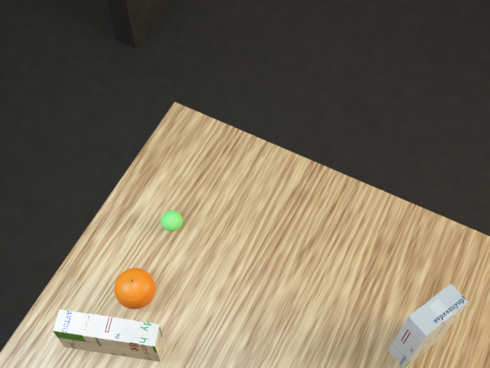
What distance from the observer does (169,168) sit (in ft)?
4.560

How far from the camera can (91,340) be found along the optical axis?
114.7 cm

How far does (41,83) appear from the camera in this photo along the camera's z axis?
102.31 inches

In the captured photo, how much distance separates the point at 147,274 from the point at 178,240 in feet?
0.370

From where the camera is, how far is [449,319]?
3.505ft

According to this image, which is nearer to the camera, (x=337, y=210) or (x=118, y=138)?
(x=337, y=210)

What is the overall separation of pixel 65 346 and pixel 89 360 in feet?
0.158

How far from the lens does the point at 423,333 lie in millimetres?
1049

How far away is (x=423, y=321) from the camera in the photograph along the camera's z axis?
1054 millimetres

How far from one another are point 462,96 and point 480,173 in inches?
12.83

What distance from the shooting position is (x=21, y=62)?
264.9cm

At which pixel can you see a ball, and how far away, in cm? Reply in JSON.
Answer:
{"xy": [171, 220], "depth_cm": 129.0}

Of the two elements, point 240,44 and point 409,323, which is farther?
point 240,44

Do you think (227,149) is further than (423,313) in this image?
Yes

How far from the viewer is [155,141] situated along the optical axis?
142.1 centimetres

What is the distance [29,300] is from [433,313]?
1.477 metres

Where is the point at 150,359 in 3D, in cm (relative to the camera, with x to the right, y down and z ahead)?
(-15.9, 29.6, 119.7)

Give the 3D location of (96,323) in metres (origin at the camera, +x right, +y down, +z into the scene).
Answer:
(-0.240, 0.225, 1.142)
